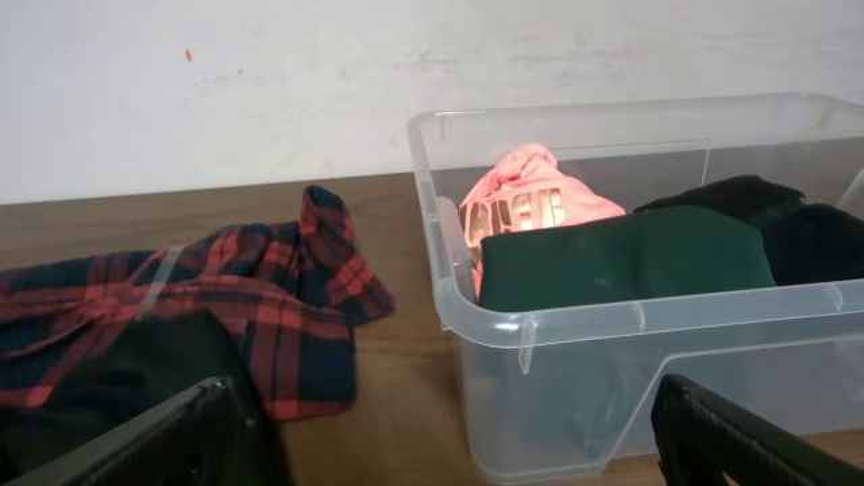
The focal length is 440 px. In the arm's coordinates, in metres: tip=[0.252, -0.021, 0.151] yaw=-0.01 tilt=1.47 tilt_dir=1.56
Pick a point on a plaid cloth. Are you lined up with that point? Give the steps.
Plaid cloth: pixel (289, 288)
Where the gripper would land if it went straight down: below the image
Gap right in the image ≈ -0.113 m
Gap up in the image ≈ 0.205 m
Image right, in the arm's axes = (cos(yaw), sin(yaw)) = (cos(-0.01), sin(-0.01)) = (1.000, -0.010)
Image up, in the arm's axes = (-sin(yaw), cos(yaw)) = (0.010, 1.000)
Move = gap right · image right + gap up · image up = -0.113 · (1.000, -0.010) + 0.205 · (0.010, 1.000) = (-0.111, 0.206) m
Goal = tip + move = (0.252, -0.021) + (-0.111, 0.206) = (0.141, 0.185) m
Length of the move = √((-0.111)² + 0.206²) = 0.234 m
Lined up (within 0.02 m)? 0.234 ≥ 0.02, so no
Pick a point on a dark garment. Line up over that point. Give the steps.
Dark garment: pixel (670, 251)
Where the gripper would land if it went straight down: below the image
Gap right in the image ≈ 0.147 m
Gap up in the image ≈ 0.168 m
Image right, in the arm's axes = (cos(yaw), sin(yaw)) = (cos(-0.01), sin(-0.01)) = (1.000, -0.010)
Image up, in the arm's axes = (-sin(yaw), cos(yaw)) = (0.010, 1.000)
Move = gap right · image right + gap up · image up = 0.147 · (1.000, -0.010) + 0.168 · (0.010, 1.000) = (0.149, 0.167) m
Goal = tip + move = (0.252, -0.021) + (0.149, 0.167) = (0.401, 0.146) m
Length of the move = √(0.149² + 0.167²) = 0.224 m
Lined up before the move (within 0.02 m)? 0.224 ≥ 0.02, so no
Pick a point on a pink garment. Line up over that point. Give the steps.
Pink garment: pixel (523, 197)
Where the gripper would land if it went straight down: below the image
Gap right in the image ≈ 0.072 m
Gap up in the image ≈ 0.272 m
Image right, in the arm's axes = (cos(yaw), sin(yaw)) = (cos(-0.01), sin(-0.01)) = (1.000, -0.010)
Image up, in the arm's axes = (-sin(yaw), cos(yaw)) = (0.010, 1.000)
Move = gap right · image right + gap up · image up = 0.072 · (1.000, -0.010) + 0.272 · (0.010, 1.000) = (0.075, 0.271) m
Goal = tip + move = (0.252, -0.021) + (0.075, 0.271) = (0.327, 0.250) m
Length of the move = √(0.075² + 0.271²) = 0.281 m
Lined up before the move (within 0.02 m)? 0.281 ≥ 0.02, so no
